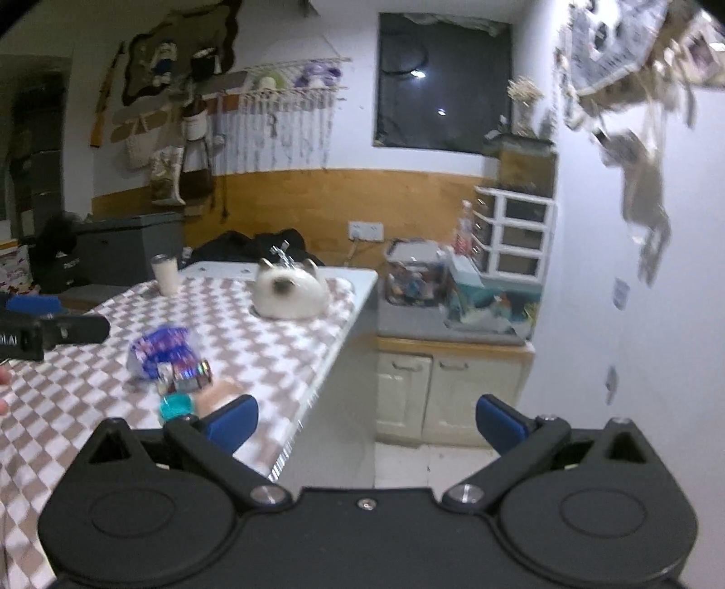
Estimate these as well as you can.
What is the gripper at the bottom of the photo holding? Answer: The gripper isn't holding anything; its jaws are open and empty.
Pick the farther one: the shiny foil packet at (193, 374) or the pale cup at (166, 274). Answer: The more distant is the pale cup.
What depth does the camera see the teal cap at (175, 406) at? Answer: 41.1 centimeters, roughly.
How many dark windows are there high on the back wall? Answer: There is one dark window high on the back wall.
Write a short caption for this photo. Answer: Gripper beside a checkered table in a cluttered room
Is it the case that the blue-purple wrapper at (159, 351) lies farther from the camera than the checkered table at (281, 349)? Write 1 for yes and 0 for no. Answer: 0
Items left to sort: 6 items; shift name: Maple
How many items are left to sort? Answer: There are 6 items left to sort.
